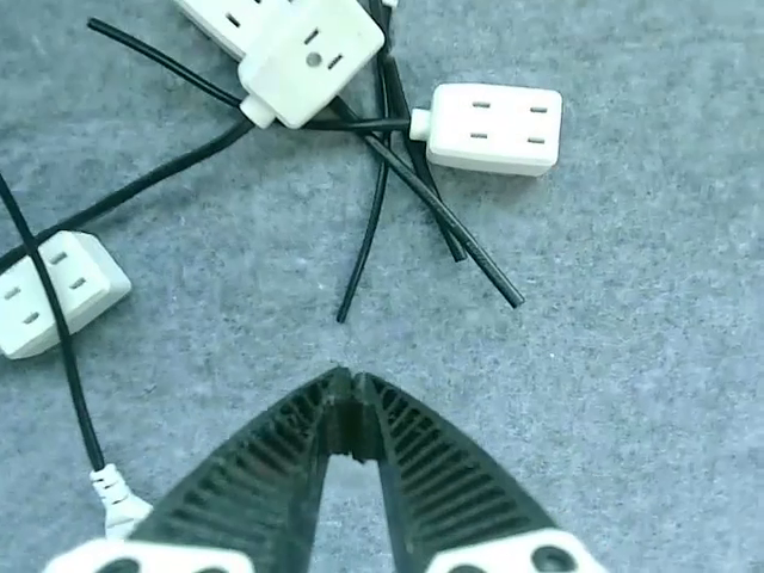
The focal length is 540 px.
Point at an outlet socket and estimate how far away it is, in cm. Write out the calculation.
Pixel: (493, 129)
Edge pixels: (410, 122), (559, 134)
Apparent span = sqrt((559 - 410)**2 + (134 - 122)**2) = 149 px
Physical span ~ 5.8 cm
Distance = focal length * physical span / apparent span = 540 * 5.8 / 149 = 21.0 cm
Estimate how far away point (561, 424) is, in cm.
23.0
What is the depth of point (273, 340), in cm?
22.6
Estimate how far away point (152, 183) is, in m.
0.21
